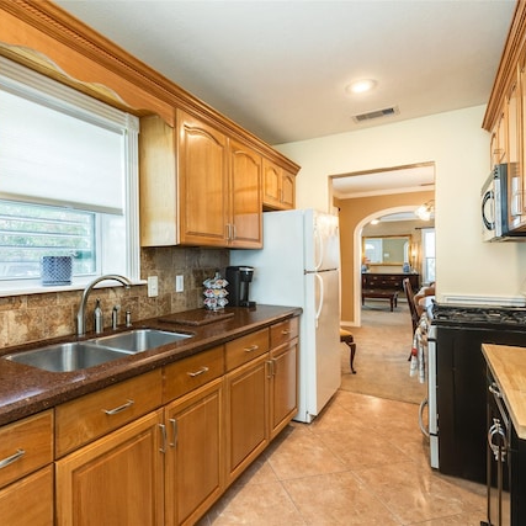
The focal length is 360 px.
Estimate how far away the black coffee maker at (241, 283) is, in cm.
287.9
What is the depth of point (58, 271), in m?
1.798
